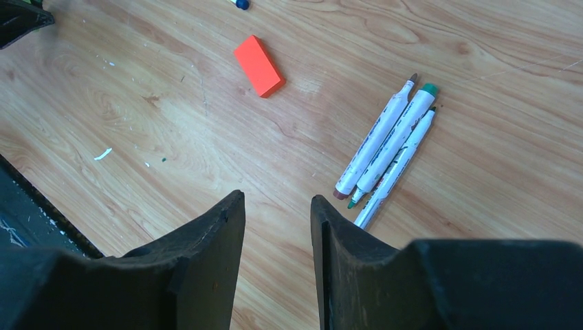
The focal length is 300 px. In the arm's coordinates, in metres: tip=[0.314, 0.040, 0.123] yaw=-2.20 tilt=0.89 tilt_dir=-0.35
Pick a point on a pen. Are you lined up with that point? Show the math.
Pen: pixel (391, 113)
Where the gripper would land if it went straight down: (325, 180)
Offset right in the picture: about 0.054 m
Offset up in the picture: about 0.053 m
Picture right, in the arm's axes = (cos(yaw), sin(yaw)) = (cos(-2.20), sin(-2.20)) = (-0.589, -0.808)
Picture up, in the arm's axes = (-sin(yaw), cos(yaw)) = (0.808, -0.589)
Move = offset right * picture right + offset up * picture up = 0.054 * (-0.589, -0.808) + 0.053 * (0.808, -0.589) = (0.011, -0.075) m
Goal = tip + move = (0.314, 0.040) + (0.011, -0.075) = (0.325, -0.035) m
Distance to move = sqrt(0.011^2 + (-0.075)^2) = 0.076 m
Lined up (within 0.02 m)? 0.076 >= 0.02, so no
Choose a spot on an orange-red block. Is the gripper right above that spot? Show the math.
Orange-red block: pixel (251, 55)
Where the gripper would land if it went straight down: (325, 180)
Offset right in the picture: about -0.061 m
Offset up in the picture: about 0.109 m
Picture right, in the arm's axes = (cos(yaw), sin(yaw)) = (cos(-2.20), sin(-2.20)) = (-0.589, -0.808)
Picture up, in the arm's axes = (-sin(yaw), cos(yaw)) = (0.808, -0.589)
Move = offset right * picture right + offset up * picture up = -0.061 * (-0.589, -0.808) + 0.109 * (0.808, -0.589) = (0.124, -0.015) m
Goal = tip + move = (0.314, 0.040) + (0.124, -0.015) = (0.438, 0.025) m
Distance to move = sqrt(0.124^2 + (-0.015)^2) = 0.125 m
Lined up (within 0.02 m)? 0.125 >= 0.02, so no
